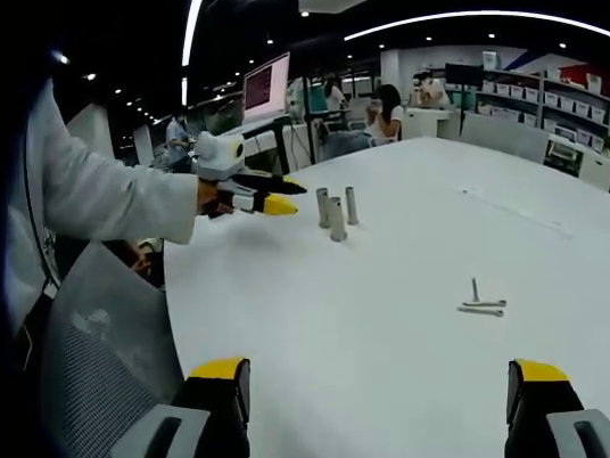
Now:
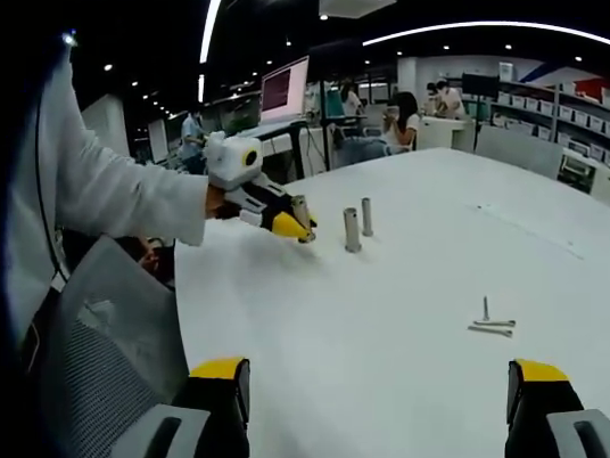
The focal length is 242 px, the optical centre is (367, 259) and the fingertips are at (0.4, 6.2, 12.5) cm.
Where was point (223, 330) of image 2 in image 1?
[216, 325]
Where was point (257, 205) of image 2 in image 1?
[248, 190]
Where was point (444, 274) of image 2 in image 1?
[431, 257]
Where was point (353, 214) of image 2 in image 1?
[337, 203]
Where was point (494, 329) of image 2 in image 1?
[484, 310]
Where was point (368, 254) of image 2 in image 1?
[354, 242]
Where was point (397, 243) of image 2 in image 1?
[384, 230]
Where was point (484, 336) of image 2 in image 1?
[475, 317]
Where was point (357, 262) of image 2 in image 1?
[345, 250]
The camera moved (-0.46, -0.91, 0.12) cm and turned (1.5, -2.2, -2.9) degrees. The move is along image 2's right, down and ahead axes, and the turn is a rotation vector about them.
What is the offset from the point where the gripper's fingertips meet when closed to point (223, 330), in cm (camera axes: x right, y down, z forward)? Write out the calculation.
In image 1: (216, 325)
Lens distortion: too large to triangulate
Estimated depth ~ 24.2 cm
Right of the camera ~ -17.2 cm
Down from the camera ~ 8.5 cm
Offset = (right, down, depth) - fingertips = (-17.2, 8.5, 24.2) - (0.4, 6.2, 12.5) = (-17.6, 2.3, 11.7) cm
Would closing now pinch that exact spot? no
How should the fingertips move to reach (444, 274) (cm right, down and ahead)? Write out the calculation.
In image 1: (431, 257)
Lens distortion: small
Corrected for the turn = (431, 257) rotated by (-1.5, 2.2, 2.9) degrees = (441, 267)
Disparity in y = 267 - 274 = -7 px, too small to triangulate
Estimated depth ~ 31.3 cm
Right of the camera ~ 10.3 cm
Down from the camera ~ 2.0 cm
Offset = (right, down, depth) - fingertips = (10.3, 2.0, 31.3) - (0.4, 6.2, 12.5) = (9.9, -4.2, 18.8) cm
Would closing now pinch that exact spot? no
